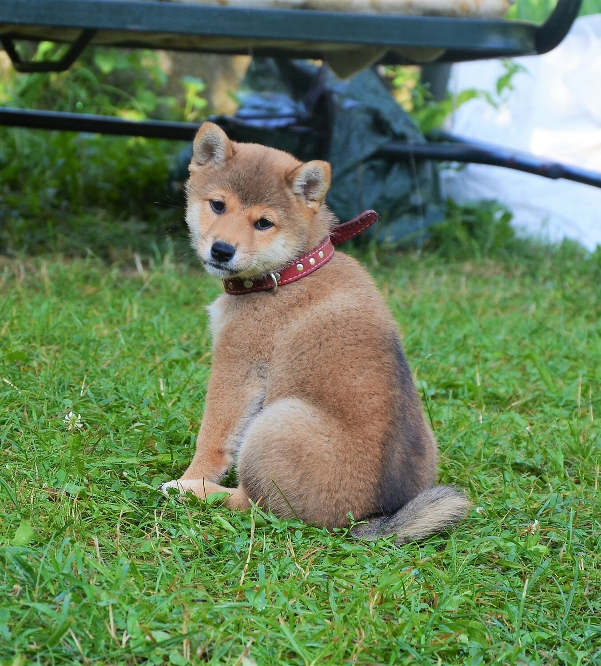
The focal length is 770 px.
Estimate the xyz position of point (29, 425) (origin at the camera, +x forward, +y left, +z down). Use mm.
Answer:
(3111, 1095, 374)

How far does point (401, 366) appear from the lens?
9.32ft

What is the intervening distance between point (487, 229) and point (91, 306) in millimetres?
3679

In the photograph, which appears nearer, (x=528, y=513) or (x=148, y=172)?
(x=528, y=513)

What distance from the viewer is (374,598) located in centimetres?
224

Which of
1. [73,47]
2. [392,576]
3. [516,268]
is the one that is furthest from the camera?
[516,268]

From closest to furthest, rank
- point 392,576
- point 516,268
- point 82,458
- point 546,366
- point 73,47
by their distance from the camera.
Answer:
point 392,576 < point 82,458 < point 546,366 < point 73,47 < point 516,268

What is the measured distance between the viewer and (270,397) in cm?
287

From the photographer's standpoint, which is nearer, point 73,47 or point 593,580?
point 593,580

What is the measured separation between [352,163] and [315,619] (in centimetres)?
498

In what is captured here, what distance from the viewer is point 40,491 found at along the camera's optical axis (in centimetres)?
265

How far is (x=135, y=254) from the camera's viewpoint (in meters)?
5.87

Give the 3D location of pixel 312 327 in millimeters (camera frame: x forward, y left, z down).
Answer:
(2887, -47, -22)

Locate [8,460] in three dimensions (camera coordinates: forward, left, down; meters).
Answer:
(2.86, 1.08, 0.47)

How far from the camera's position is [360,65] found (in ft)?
18.4

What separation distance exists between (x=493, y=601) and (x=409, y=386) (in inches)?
31.8

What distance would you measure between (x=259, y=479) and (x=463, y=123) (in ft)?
21.0

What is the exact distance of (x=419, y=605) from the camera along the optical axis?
2252 millimetres

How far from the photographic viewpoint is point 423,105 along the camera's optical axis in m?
7.82

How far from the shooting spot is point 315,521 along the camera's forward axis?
262cm

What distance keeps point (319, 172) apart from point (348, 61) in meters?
2.95

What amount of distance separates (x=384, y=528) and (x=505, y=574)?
1.36 feet

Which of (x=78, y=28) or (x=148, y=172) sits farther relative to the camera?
(x=148, y=172)
